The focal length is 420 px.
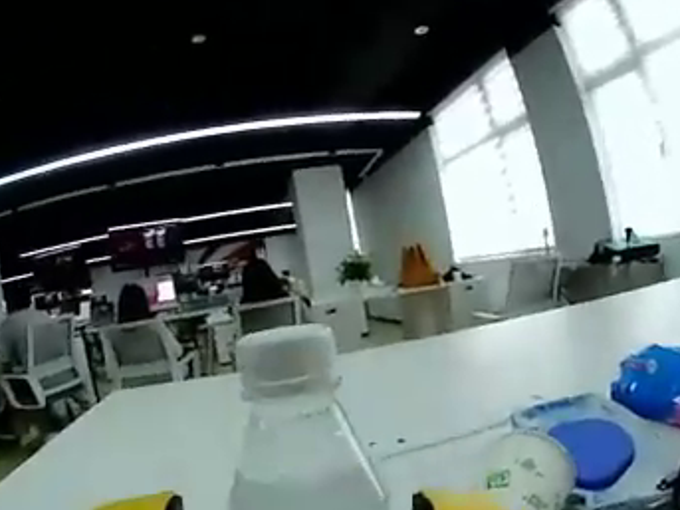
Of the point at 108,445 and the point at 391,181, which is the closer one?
the point at 108,445

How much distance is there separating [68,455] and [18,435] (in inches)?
108.77

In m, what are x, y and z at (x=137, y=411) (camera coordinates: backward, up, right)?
(-0.707, -0.300, -0.394)

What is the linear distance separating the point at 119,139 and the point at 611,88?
14.642 feet

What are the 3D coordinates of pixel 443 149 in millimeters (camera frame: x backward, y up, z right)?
(-4692, 1236, 1203)

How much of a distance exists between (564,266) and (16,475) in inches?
115.97

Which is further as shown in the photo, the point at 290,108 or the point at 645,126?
the point at 290,108

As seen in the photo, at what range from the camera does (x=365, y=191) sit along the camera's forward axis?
576.1cm

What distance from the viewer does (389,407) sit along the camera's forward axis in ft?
1.889

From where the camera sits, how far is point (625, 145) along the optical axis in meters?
2.262

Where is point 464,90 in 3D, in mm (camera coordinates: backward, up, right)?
(-4072, 1760, 1329)

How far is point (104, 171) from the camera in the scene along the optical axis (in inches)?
175.72

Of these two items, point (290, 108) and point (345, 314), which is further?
point (290, 108)

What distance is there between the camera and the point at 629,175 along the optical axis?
2282mm

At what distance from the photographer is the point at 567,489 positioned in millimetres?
224

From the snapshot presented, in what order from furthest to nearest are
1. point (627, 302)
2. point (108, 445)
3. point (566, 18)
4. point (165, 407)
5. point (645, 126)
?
point (566, 18)
point (645, 126)
point (627, 302)
point (165, 407)
point (108, 445)

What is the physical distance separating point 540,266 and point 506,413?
2459 mm

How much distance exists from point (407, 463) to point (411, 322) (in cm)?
285.6

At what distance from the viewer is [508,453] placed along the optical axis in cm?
23.8

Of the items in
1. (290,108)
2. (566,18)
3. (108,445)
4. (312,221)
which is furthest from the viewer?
(312,221)

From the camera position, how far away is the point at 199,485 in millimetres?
387

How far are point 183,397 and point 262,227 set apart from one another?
4695 mm

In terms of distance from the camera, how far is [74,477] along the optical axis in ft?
1.334
